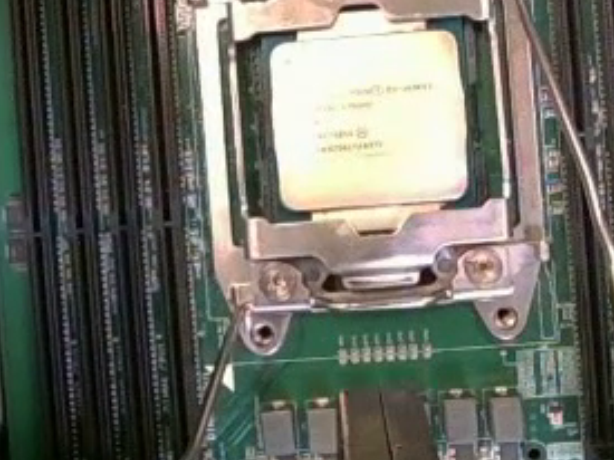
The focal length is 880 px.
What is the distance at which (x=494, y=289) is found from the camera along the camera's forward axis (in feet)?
0.646

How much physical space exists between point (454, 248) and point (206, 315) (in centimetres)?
5.9

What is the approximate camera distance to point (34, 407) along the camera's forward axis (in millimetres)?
210

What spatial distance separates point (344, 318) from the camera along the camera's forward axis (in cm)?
20.4

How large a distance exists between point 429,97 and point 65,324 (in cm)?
9.9

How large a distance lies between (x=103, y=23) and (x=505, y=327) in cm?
11.6

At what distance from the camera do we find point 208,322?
20.6 centimetres

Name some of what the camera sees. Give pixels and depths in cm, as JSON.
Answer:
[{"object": "cpu", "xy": [369, 123], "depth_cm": 19.4}]

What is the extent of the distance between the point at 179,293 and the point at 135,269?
1.2 cm

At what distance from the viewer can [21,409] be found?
210mm

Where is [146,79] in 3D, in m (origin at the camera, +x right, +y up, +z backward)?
(-0.037, 0.035, -0.202)

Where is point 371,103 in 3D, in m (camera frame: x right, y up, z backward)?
(0.014, 0.028, -0.194)

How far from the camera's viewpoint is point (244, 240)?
0.653 ft

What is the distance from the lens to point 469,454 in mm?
203

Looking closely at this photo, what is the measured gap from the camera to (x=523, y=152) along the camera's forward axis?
7.77 inches
